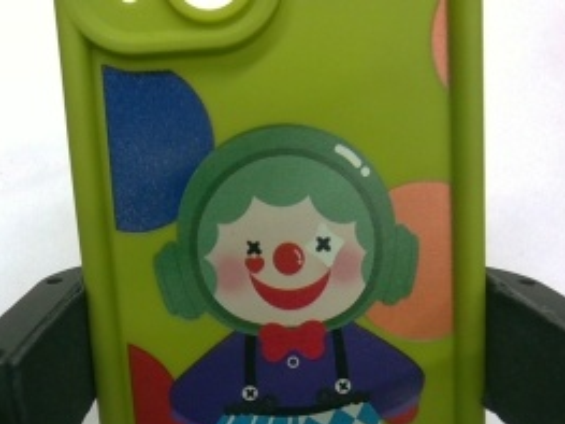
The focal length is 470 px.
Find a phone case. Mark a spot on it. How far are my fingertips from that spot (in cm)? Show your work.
Where the fingertips would meet: at (284, 289), depth ≈ 11.4 cm
Phone case: at (273, 117), depth ≈ 7.7 cm
Forward = object depth - fingertip depth = 7.7 - 11.4 = -3.7 cm
Right of the fingertips ≈ -0.5 cm
Down from the fingertips ≈ -3.1 cm
Total distance = √(forward² + right² + down²) = √((-3.7)² + (-0.5)² + (-3.1)²) = 4.9 cm
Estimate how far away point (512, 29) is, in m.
0.265
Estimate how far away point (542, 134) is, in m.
0.223
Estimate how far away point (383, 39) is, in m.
0.075
